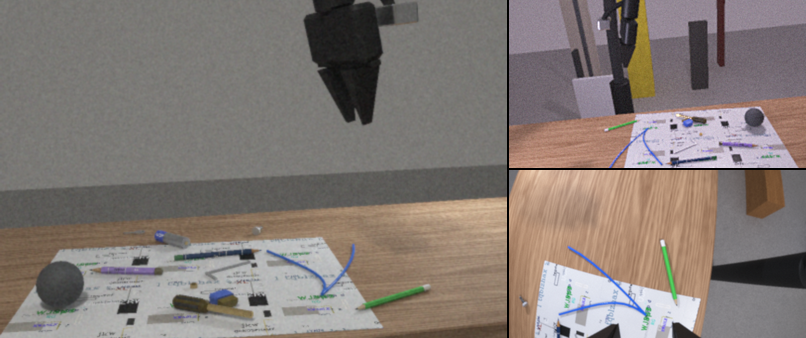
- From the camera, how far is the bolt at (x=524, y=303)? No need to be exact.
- Somewhere near 0.31 metres.
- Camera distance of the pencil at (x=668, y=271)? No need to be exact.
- I'd say 0.32 metres.
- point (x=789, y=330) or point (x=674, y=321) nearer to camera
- Point (x=674, y=321) is nearer.
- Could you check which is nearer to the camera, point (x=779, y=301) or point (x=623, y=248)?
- Closer: point (x=623, y=248)
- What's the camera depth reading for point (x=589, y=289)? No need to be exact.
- Estimated at 0.32 metres.
